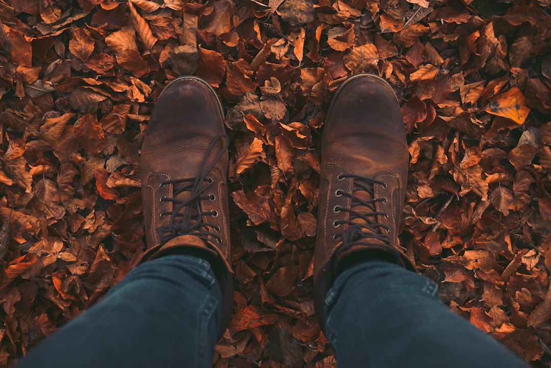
I'd like to know the distance between the orange leaf seen at (252, 318) and the boot shoelace seen at (192, 206). Tell me briefly.

15.6 centimetres

I'd like to know the distance between the brown leather boot seen at (189, 180) and the yellow leaf seen at (510, 106). Tell me briefly.

39.1 centimetres

I'd like to know the distance between the surface at (514, 45) and the surface at (27, 288). Tell me briefly.

64.5 centimetres

I'd like to know the distance between the surface at (144, 22) and the surface at (534, 292). Tell me briefly.

56.4 centimetres

does the orange leaf seen at (252, 318) exceed 70 centimetres in distance from the camera

No

